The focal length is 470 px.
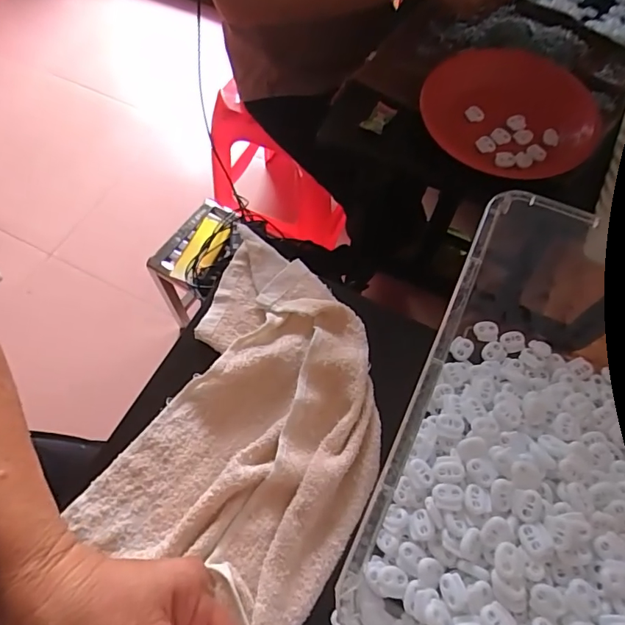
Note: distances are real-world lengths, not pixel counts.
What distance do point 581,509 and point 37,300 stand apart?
1.381 m

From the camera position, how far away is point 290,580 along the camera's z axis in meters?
0.340

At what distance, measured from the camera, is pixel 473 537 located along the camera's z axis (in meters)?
0.332

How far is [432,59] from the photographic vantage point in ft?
2.072

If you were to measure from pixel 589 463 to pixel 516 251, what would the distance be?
0.400 meters

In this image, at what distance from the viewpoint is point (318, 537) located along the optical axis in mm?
354

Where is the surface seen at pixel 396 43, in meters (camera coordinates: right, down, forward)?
(0.112, -0.359, 0.630)

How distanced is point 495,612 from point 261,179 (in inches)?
57.45

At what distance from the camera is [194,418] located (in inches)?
15.67

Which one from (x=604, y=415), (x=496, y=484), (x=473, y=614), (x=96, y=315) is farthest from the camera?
(x=96, y=315)

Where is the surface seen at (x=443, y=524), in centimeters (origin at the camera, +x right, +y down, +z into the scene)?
(9.4, 15.3, 34.1)

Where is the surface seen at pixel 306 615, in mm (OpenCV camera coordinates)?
(-4, 214, 334)

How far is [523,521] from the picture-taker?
33.5cm

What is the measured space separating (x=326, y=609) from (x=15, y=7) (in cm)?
260.7

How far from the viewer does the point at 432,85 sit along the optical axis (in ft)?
1.846

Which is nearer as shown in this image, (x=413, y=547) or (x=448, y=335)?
(x=448, y=335)

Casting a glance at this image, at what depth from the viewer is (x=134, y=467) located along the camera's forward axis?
0.378m

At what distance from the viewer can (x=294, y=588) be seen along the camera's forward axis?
33.9cm

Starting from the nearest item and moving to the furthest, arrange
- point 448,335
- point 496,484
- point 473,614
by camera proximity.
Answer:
point 448,335 → point 473,614 → point 496,484

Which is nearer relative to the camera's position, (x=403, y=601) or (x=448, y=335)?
(x=448, y=335)

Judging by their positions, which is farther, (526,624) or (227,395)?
(227,395)

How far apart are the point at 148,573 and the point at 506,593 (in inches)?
8.98

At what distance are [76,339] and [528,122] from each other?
48.97 inches
